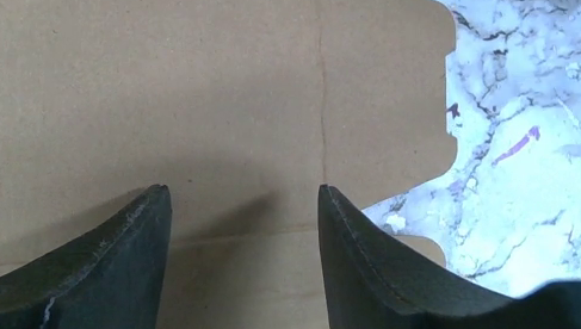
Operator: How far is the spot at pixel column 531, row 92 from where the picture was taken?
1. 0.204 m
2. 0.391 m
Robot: 1
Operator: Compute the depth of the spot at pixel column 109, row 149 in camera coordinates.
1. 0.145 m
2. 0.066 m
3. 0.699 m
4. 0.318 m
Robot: 1
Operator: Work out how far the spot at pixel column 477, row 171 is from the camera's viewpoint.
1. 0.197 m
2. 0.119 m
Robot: 1
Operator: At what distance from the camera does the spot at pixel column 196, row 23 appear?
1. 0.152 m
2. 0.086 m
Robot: 1
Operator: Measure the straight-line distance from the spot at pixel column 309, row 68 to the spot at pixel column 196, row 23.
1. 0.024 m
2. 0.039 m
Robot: 2
